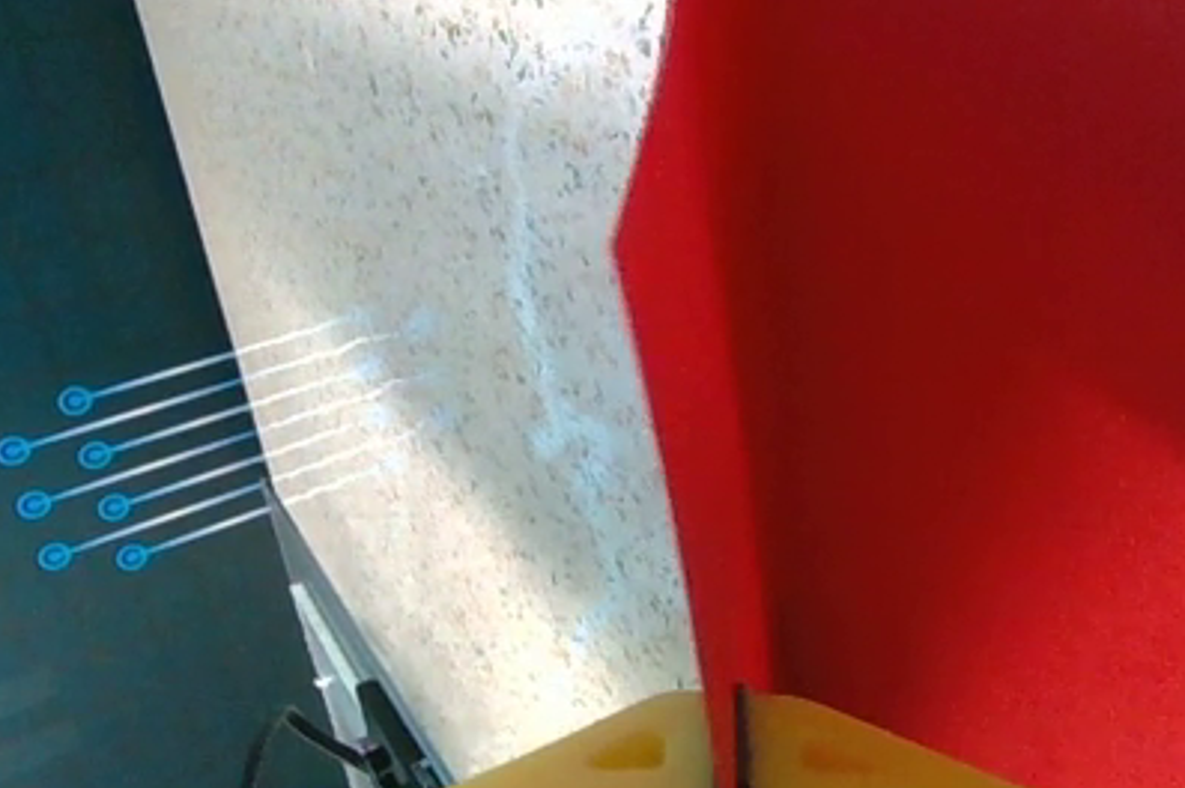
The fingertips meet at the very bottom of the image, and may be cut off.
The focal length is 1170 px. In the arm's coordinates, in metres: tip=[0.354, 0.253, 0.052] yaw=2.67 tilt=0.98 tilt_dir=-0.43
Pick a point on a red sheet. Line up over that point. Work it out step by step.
Red sheet: pixel (1153, 335)
Spot straight below the gripper: (1066, 571)
Gap right in the picture ≈ 0.005 m
Gap up in the picture ≈ 0.027 m
Picture right, in the arm's axes = (cos(yaw), sin(yaw)) = (cos(2.67), sin(2.67)) = (-0.891, 0.454)
Picture up, in the arm's axes = (-sin(yaw), cos(yaw)) = (-0.454, -0.891)
Move = gap right · picture right + gap up · picture up = 0.005 · (-0.891, 0.454) + 0.027 · (-0.454, -0.891) = (-0.017, -0.022) m
Goal = tip + move = (0.354, 0.253) + (-0.017, -0.022) = (0.337, 0.231) m
Length of the move = √((-0.017)² + (-0.022)²) = 0.028 m
Lined up before the move (within 0.02 m)? 0.028 ≥ 0.02, so no
